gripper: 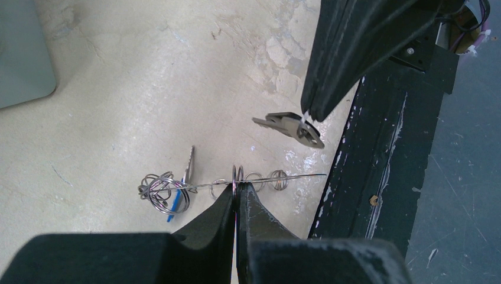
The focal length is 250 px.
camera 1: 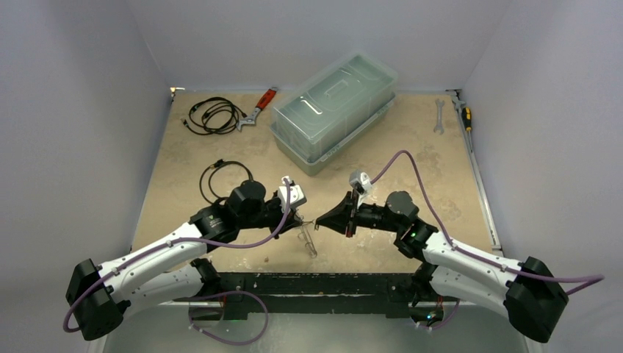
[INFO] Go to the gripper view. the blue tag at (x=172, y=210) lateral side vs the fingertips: left
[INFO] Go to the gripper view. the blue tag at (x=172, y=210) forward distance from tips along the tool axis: 4.6 cm
